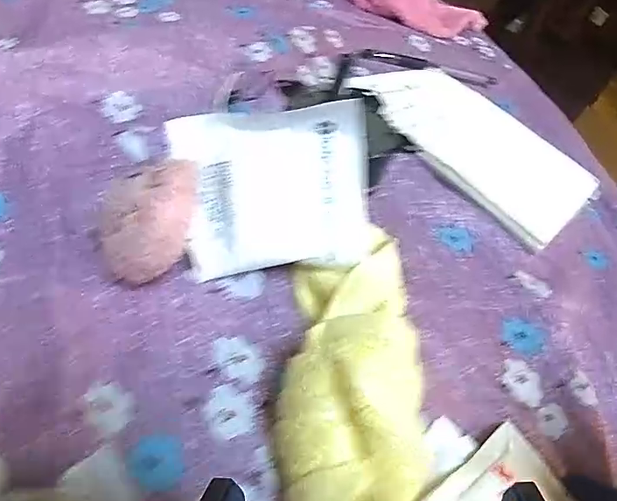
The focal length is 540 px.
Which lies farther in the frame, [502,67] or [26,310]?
[502,67]

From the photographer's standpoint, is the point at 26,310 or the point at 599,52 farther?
the point at 599,52

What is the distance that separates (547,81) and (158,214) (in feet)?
9.47

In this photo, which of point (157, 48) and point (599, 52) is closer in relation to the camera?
point (157, 48)

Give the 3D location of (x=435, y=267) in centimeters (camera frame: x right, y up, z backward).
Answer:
(6.7, -0.8, -28.2)

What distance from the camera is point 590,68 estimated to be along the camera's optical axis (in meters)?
2.38

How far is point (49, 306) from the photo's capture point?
193 mm

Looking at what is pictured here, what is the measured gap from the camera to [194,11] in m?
0.42

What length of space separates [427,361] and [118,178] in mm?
169

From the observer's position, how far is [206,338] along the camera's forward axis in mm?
206

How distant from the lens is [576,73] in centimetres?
245.5

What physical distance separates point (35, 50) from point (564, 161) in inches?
16.05

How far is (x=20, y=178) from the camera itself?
0.761 feet

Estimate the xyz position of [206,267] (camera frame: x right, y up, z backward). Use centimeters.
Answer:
(-4.2, -0.6, -22.2)

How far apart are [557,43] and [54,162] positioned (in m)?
3.25

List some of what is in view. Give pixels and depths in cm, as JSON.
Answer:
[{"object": "yellow towel", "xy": [351, 422], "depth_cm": 16.0}]

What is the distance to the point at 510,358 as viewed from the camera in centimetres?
24.9

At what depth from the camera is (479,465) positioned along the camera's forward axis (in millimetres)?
193
